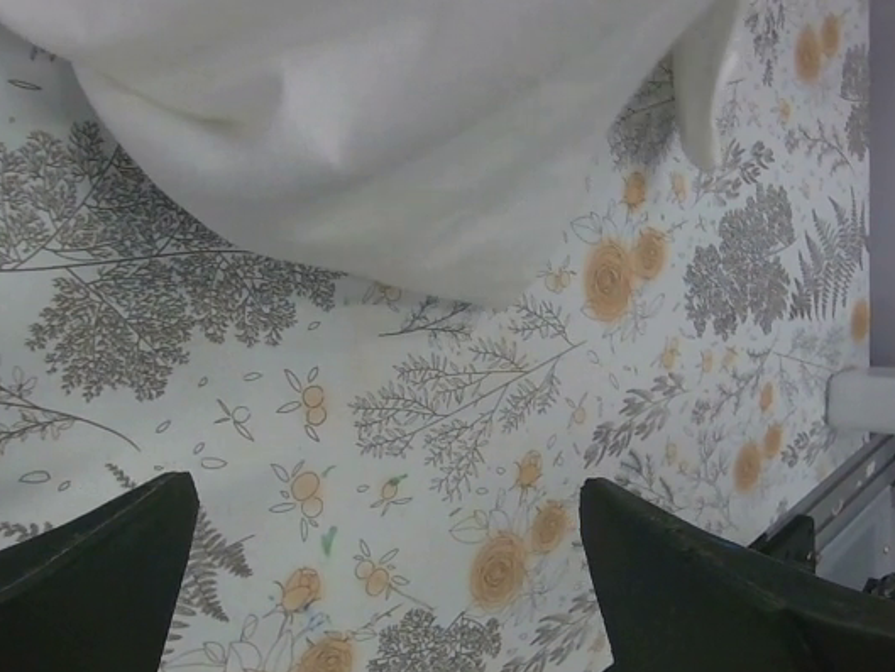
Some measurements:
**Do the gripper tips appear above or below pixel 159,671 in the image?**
above

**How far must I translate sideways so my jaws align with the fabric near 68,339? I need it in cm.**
left: 10.3 centimetres

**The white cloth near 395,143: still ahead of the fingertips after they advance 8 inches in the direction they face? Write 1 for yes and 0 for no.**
0

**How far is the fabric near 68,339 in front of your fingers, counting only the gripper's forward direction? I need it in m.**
around 0.072 metres

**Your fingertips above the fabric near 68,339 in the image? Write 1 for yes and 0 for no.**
0

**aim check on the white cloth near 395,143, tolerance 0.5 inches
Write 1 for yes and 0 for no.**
0

